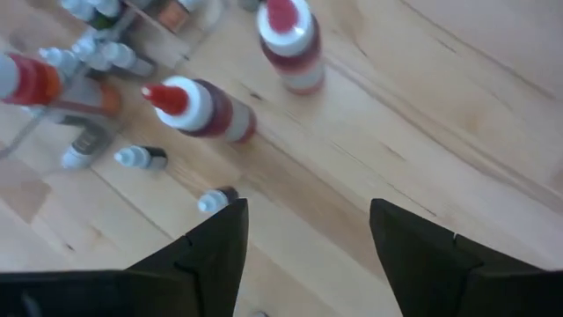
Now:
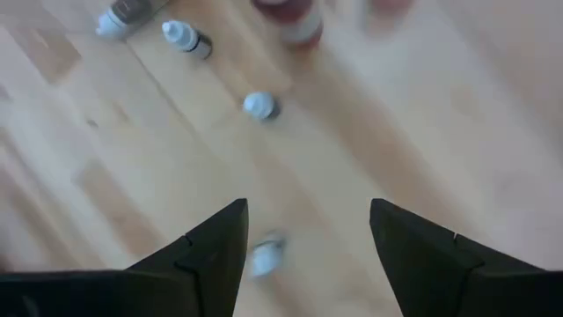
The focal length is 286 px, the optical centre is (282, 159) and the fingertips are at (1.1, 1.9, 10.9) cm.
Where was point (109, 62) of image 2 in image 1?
[78, 188]
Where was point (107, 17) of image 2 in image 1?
[69, 153]
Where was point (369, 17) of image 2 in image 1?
[297, 99]
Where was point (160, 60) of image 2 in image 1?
[124, 177]
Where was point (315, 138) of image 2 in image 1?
[273, 215]
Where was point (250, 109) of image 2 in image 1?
[205, 209]
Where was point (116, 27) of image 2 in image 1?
[78, 160]
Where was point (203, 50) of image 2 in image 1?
[159, 162]
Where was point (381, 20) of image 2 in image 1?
[309, 98]
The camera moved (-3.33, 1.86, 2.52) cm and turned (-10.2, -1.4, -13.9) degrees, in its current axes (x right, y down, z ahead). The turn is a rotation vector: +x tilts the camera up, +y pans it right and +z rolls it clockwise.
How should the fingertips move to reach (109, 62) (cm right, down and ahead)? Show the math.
Same point in image 1: (78, 188)
Lens distortion: small, but the shift is too small to rely on once the turn is undone
Estimated depth ≈ 25.2 cm
Right of the camera ≈ -15.4 cm
Down from the camera ≈ -8.7 cm
Offset = (right, down, depth) - fingertips = (-15.4, -8.7, 25.2) - (1.1, 1.9, 10.9) = (-16.5, -10.6, 14.3) cm
Is that point where the fingertips would close? no
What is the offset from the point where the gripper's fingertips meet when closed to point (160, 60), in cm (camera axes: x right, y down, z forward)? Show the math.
Same point in image 1: (124, 177)
Lens distortion: small
With the camera's turn undone = (124, 177) rotated by (10.2, 1.4, 13.9) degrees = (137, 89)
Parallax in y = 89 - 60 = 29 px
Pixels from centre = 89 - 159 = -70 px
Depth = (focal length * move down - pixels from centre * move ahead) / parallax = (286 * 1.86 - (-70) * 2.52) / 29 = (531.96 - (-176.4)) / 29 = 708.36 / 29 = 24.4 cm
Right of the camera ≈ -10.5 cm
Down from the camera ≈ -8.6 cm
Offset = (right, down, depth) - fingertips = (-10.5, -8.6, 24.4) - (1.1, 1.9, 10.9) = (-11.6, -10.5, 13.5) cm
Is that point where the fingertips would close? no
